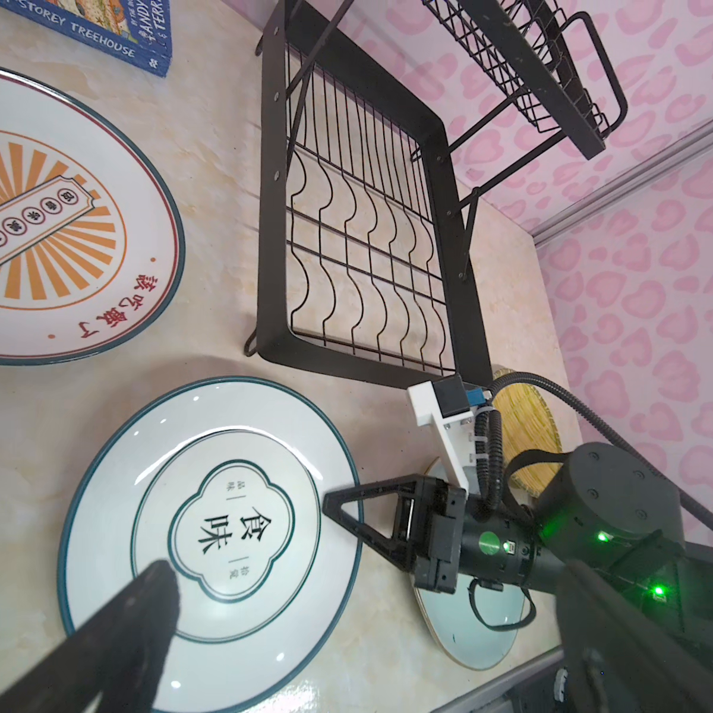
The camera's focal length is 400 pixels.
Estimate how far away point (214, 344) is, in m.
0.335
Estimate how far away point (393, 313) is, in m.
0.501
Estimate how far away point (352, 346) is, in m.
0.425
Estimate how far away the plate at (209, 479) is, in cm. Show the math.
Actual size ≈ 20.4 cm
Edge pixels: (106, 445), (327, 637)
Apparent size = √((327 − 106)² + (637 − 445)²) = 293 px
Distance = focal length × actual size ÷ apparent size = 400 × 20.4 ÷ 293 = 27.8 cm
